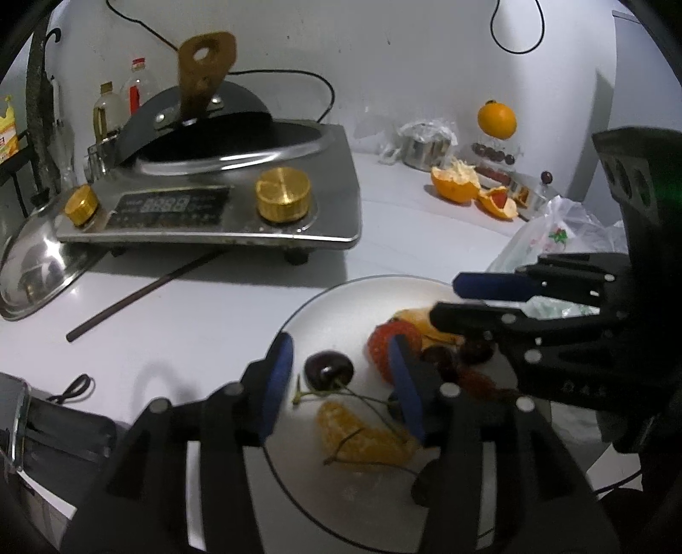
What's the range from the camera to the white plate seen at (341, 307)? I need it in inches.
Roughly 7.0 in

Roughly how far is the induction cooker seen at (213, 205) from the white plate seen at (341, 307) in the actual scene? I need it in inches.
Roughly 4.9 in

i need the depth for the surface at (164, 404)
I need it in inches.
Roughly 2.6 in

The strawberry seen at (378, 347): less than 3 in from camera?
No

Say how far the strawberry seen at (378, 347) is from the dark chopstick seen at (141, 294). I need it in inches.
Roughly 8.4 in

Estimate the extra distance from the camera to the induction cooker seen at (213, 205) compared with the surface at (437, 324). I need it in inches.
Roughly 1.6 in

